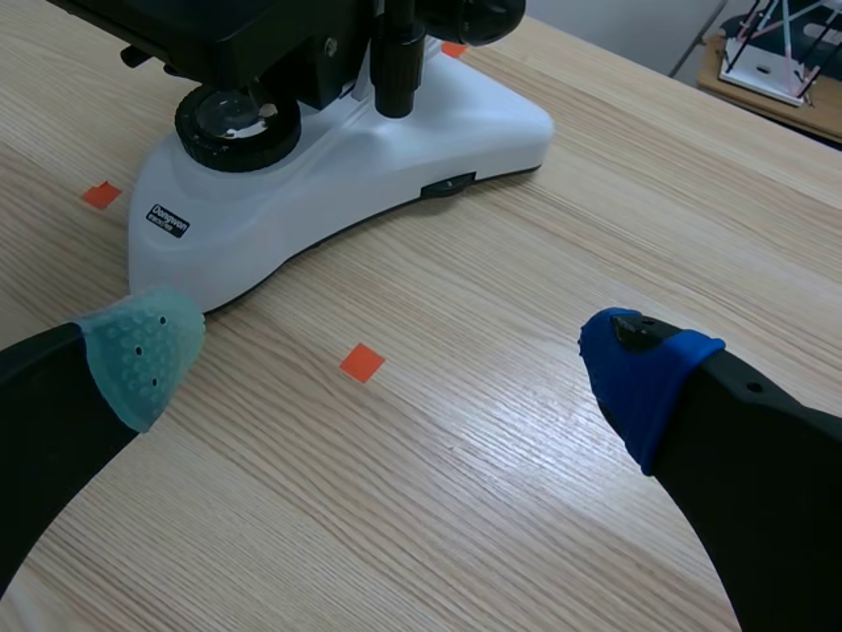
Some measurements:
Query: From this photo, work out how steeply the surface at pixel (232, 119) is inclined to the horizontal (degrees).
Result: 3
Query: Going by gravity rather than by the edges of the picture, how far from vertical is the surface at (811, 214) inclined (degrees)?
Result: 90
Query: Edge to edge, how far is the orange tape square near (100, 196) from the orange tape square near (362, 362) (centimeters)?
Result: 19.6
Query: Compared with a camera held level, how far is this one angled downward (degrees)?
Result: 61
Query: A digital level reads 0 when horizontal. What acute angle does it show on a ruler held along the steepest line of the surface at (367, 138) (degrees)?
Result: 25
